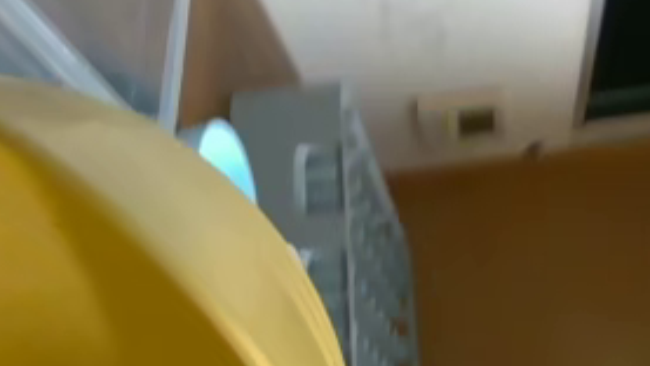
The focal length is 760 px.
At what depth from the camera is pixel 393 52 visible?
955mm

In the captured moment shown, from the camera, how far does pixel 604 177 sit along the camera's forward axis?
3.908 ft

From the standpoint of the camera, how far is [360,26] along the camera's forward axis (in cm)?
89.8

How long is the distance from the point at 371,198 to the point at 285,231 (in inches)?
9.90

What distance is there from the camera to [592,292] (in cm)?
111.1

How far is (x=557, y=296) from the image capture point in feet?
3.675

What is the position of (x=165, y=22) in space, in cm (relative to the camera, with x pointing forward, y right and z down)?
(29.3, -6.0, -6.1)

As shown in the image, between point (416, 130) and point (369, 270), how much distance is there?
0.386 meters

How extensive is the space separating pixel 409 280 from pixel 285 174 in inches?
19.91

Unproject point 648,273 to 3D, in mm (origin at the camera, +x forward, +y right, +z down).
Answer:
(1105, 481, 134)

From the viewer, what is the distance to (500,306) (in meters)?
1.130

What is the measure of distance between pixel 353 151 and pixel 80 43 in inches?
18.99

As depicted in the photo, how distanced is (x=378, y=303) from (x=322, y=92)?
0.889ft

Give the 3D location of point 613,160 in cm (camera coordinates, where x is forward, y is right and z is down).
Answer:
(119.9, 46.3, -3.6)

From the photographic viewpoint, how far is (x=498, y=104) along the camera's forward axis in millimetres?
1092

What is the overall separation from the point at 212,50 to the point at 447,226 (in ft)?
2.120

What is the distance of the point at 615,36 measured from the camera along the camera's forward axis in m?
0.991

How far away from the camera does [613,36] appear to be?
99.1 cm
